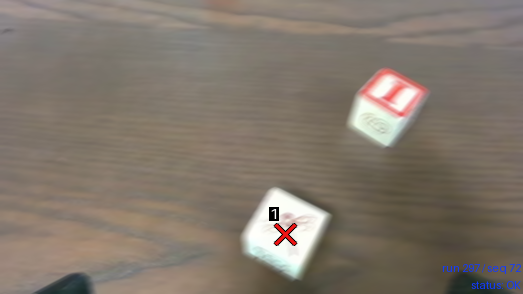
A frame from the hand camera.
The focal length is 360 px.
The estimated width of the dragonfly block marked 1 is three centimetres.
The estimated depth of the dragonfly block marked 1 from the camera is seventeen centimetres.
